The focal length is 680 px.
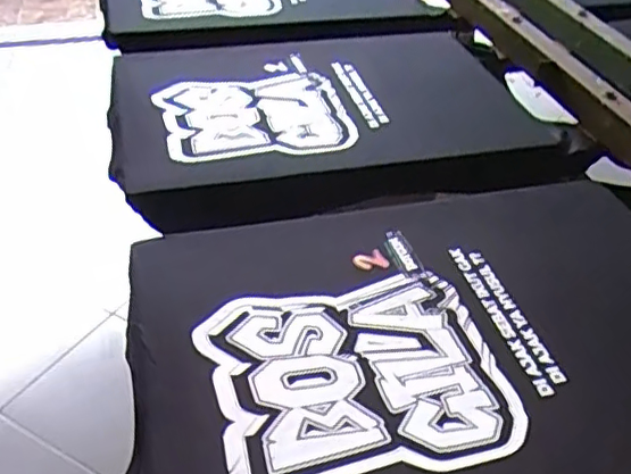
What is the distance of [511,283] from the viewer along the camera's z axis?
0.73 m

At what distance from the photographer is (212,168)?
2.804ft

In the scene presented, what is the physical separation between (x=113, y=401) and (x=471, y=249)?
1179 millimetres

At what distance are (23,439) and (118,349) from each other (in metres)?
0.29

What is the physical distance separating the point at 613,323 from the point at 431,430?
0.27 metres

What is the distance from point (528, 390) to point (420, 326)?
117 mm

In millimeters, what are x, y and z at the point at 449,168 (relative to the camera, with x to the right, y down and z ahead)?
(185, -94, 943)

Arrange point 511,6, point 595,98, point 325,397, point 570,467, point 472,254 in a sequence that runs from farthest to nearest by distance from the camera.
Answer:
1. point 511,6
2. point 595,98
3. point 472,254
4. point 325,397
5. point 570,467

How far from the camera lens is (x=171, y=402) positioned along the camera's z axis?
0.60m

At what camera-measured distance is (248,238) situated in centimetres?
80.2

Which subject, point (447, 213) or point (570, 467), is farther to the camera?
point (447, 213)

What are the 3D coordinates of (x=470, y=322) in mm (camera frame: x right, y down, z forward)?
(154, 85, 682)

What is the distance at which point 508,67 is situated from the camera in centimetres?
121.8

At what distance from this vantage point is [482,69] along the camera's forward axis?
122.3cm

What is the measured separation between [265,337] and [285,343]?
0.069 feet

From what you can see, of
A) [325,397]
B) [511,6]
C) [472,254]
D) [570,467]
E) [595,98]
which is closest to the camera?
[570,467]

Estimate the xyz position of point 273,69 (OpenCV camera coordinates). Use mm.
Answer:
(-67, -268, 1098)

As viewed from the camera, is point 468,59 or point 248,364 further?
point 468,59

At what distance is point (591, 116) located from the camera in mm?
993

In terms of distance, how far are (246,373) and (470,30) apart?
3.015ft

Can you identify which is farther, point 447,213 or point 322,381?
point 447,213

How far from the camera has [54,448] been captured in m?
1.59

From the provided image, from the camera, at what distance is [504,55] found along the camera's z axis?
121.4cm
